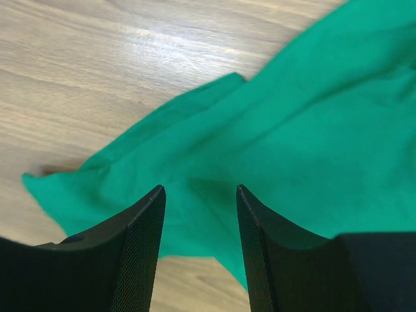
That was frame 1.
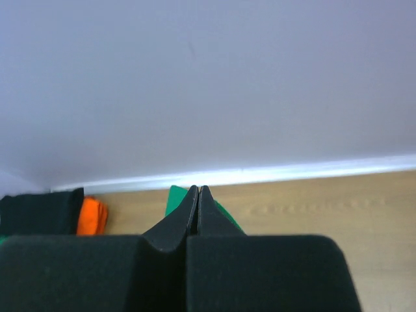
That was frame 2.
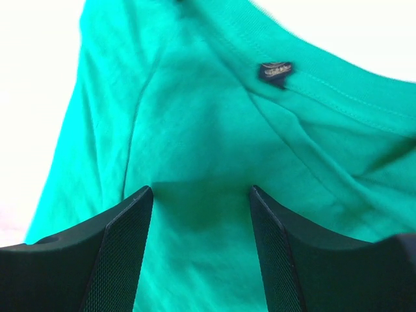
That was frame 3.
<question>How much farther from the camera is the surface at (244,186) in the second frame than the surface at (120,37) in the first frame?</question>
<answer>36.6 cm</answer>
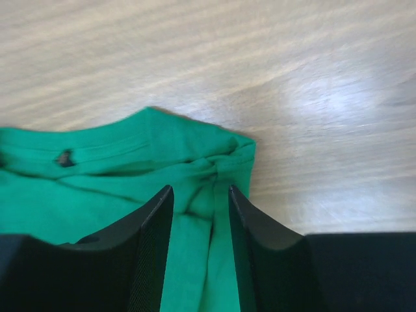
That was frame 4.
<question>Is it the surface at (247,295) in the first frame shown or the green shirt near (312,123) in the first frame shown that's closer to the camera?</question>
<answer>the green shirt near (312,123) in the first frame shown</answer>
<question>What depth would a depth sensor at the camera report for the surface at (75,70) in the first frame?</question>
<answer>20.0 cm</answer>
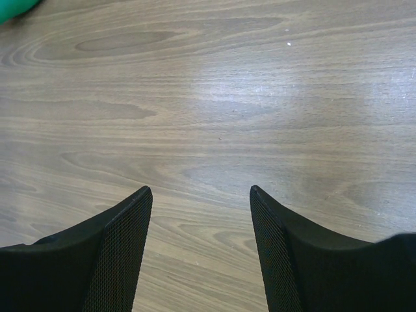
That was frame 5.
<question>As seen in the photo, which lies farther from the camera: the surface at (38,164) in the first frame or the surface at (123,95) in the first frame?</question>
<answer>the surface at (38,164) in the first frame</answer>
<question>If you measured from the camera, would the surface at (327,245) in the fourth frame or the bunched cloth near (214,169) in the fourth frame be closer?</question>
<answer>the surface at (327,245) in the fourth frame</answer>
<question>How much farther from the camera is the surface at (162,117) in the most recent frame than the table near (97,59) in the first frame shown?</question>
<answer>8.6 cm</answer>
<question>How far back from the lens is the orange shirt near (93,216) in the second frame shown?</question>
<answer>59.1 cm</answer>
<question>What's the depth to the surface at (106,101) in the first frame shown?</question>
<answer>20.2 cm</answer>
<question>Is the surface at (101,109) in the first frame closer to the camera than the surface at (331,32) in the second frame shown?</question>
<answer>yes</answer>
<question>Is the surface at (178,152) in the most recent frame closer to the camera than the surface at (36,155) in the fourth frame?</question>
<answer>no</answer>
